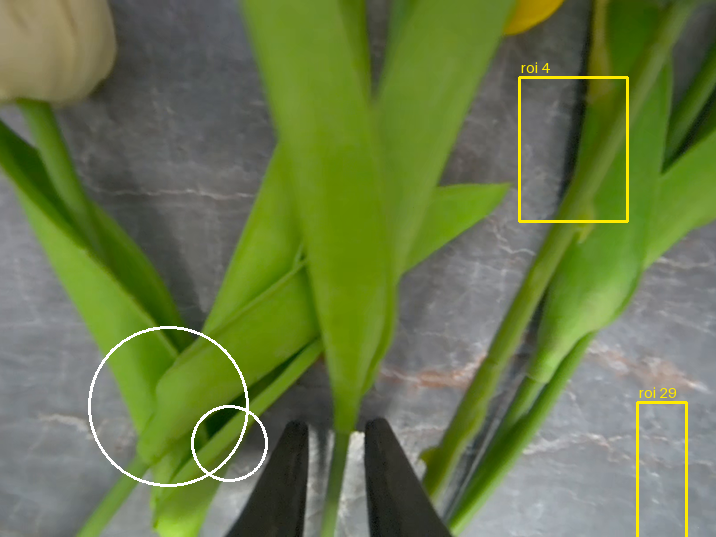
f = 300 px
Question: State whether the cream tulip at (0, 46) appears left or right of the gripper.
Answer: Left

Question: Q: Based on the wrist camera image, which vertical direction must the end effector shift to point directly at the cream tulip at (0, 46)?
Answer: Up

